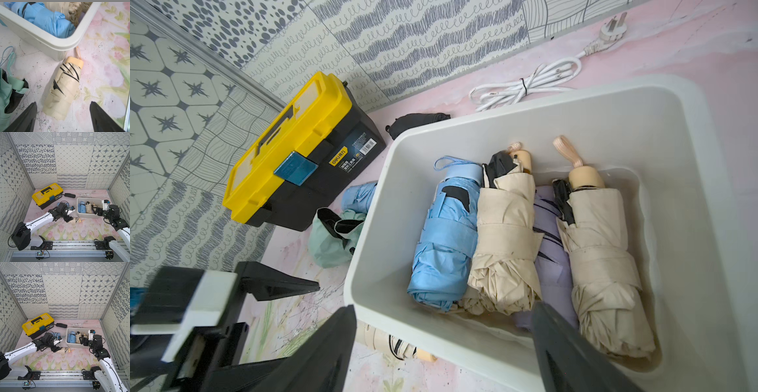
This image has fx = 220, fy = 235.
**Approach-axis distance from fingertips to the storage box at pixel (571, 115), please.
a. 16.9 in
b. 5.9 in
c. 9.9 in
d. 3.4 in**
b

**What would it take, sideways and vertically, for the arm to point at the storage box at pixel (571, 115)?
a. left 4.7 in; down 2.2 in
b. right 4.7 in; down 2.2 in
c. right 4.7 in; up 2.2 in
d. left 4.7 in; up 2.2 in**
c

